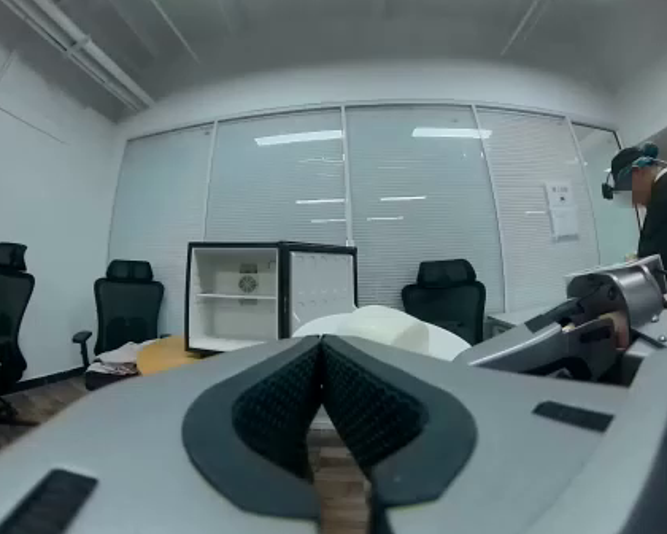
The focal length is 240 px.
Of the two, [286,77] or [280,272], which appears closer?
[280,272]

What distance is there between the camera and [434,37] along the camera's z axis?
5.137 ft

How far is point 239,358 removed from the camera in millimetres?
90

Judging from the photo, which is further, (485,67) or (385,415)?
(485,67)

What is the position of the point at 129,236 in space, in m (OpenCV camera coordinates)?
(-1.806, -0.203, 1.713)

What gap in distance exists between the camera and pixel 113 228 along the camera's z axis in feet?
5.687

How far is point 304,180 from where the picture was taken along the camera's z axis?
162.4 cm

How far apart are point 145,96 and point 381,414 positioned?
9.901 ft

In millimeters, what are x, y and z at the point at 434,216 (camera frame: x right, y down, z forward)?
(695, -326, 1556)

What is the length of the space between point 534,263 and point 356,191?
142.2cm

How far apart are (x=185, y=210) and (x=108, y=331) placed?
3.523ft

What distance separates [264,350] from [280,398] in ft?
0.070

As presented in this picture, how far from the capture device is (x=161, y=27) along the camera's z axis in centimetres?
131.3

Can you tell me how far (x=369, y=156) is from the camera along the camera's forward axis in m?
1.595

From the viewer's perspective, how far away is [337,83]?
5.330 ft

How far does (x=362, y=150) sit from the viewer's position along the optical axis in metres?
1.600

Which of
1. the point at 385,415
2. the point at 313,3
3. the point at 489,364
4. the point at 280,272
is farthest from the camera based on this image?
the point at 313,3

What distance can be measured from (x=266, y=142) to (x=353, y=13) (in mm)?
1726

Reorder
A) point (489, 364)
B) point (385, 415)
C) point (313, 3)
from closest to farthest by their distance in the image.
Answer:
point (385, 415), point (489, 364), point (313, 3)

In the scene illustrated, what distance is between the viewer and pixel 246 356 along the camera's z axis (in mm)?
92

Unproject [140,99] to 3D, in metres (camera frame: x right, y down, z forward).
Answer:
(-2.015, -1.651, 1.648)

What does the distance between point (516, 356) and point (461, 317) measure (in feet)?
4.591

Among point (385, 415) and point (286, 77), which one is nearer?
point (385, 415)
